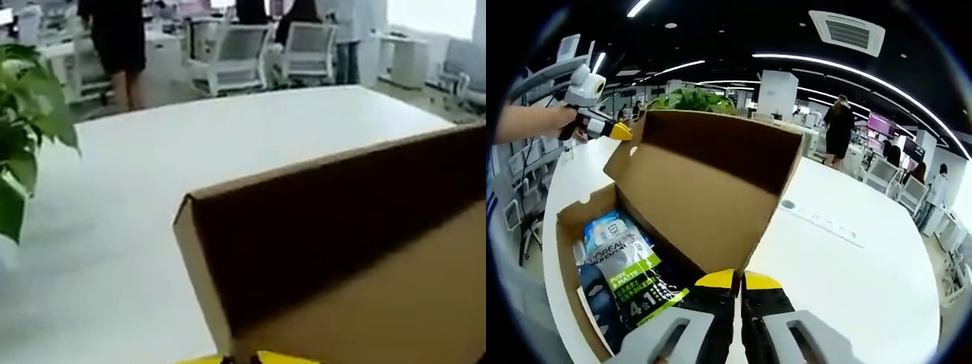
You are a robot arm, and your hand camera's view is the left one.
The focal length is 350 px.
1. what is distance of the point at [103, 116] to the camera
Somewhere near 2.75 m.
2. What is the distance between the camera and the white bench at [116, 303]?
The white bench at [116, 303] sits about 0.34 m away.
3. Give the depth of the point at [109, 68] relative to the camera.
2.53 m.
4. ok so the point at [167, 76] and the point at [442, 102], which one is further away from the camera in this shot
The point at [442, 102] is farther.
5. Distance of the point at [481, 15] from the lens?
Approximately 3.79 m.
6. What's the distance from my viewpoint to the point at [423, 277]?
About 0.19 m.
7. How far is the point at [4, 247] from where the picture was taken?
Maybe 0.35 m.
